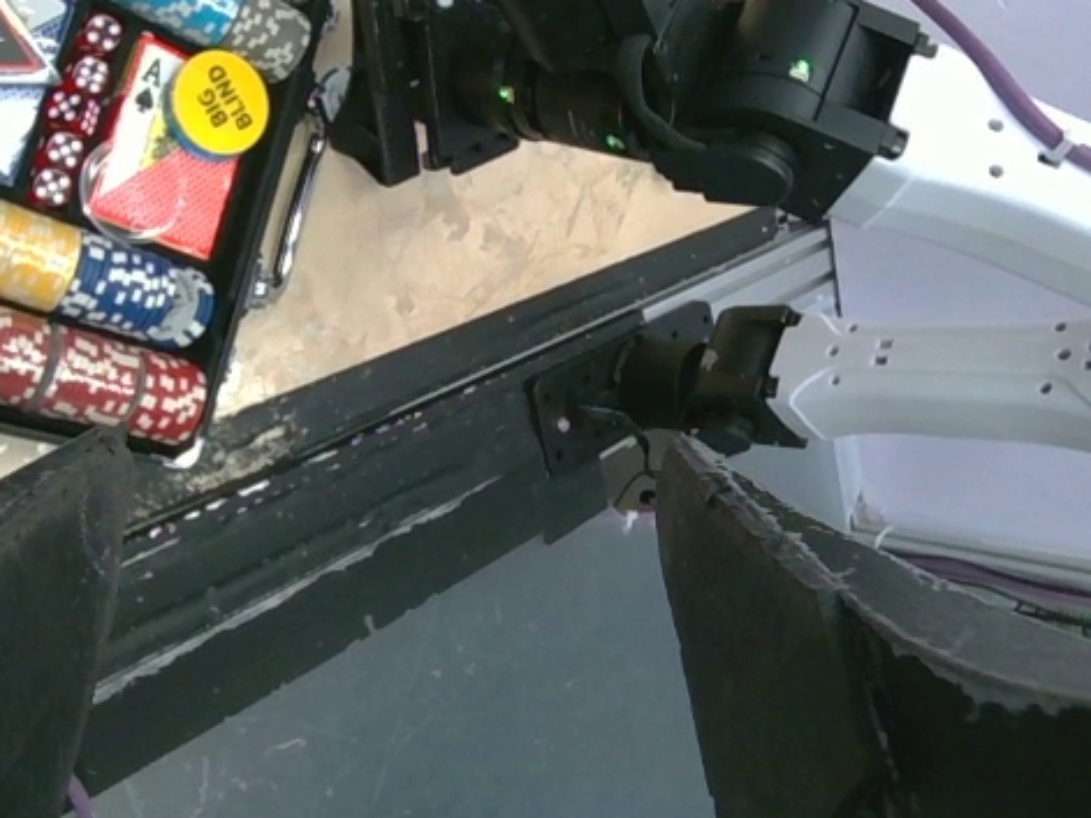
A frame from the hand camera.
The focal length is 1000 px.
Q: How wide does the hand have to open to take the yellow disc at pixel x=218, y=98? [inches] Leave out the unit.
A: 2
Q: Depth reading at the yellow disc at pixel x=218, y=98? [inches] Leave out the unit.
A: 19
